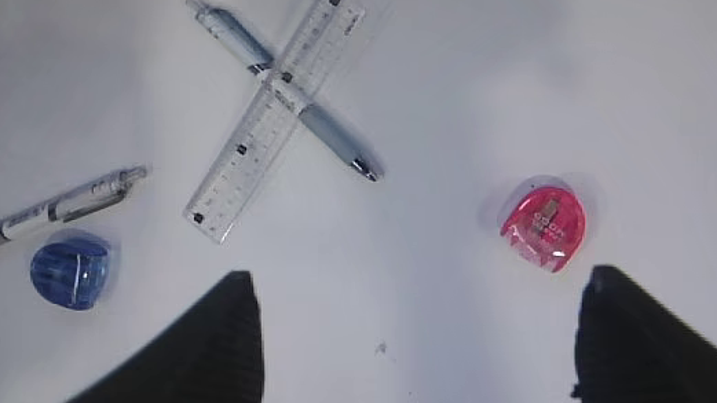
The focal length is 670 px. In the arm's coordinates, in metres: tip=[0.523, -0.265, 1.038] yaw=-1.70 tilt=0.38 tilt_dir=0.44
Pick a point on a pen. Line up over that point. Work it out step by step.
Pen: at (110, 189)
Spot straight below the gripper: (501, 146)
Error right in the image ≈ -0.225 m
Error up in the image ≈ -0.028 m
Image right, in the arm's axes = (cos(yaw), sin(yaw)) = (cos(-1.70), sin(-1.70)) = (-0.129, -0.992)
Image up, in the arm's axes = (-sin(yaw), cos(yaw)) = (0.992, -0.129)
Move = error right × image right + error up × image up = -0.225 × (-0.129, -0.992) + (-0.028) × (0.992, -0.129) = (0.001, 0.227) m
New position = tip + move = (0.523, -0.265) + (0.001, 0.227) = (0.524, -0.038) m
Length of the move = √(0.001² + 0.227²) = 0.227 m
Lined up already (within 0.02 m)? 0.227 ≥ 0.02, so no
